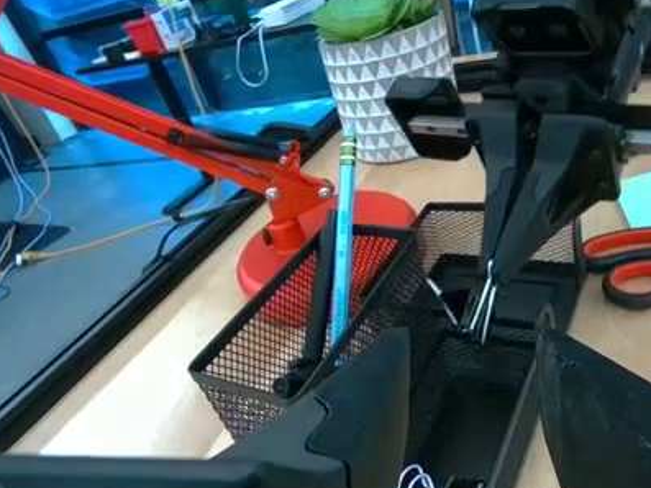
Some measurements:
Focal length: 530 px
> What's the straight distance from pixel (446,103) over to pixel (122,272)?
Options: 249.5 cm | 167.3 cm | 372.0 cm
249.5 cm
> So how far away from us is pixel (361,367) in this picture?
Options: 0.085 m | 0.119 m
0.085 m
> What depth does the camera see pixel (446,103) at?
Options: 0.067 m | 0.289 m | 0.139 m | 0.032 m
0.289 m
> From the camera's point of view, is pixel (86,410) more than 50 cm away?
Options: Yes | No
No
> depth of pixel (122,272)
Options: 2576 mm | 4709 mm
2576 mm
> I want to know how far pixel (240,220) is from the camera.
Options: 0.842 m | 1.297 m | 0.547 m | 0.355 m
0.547 m
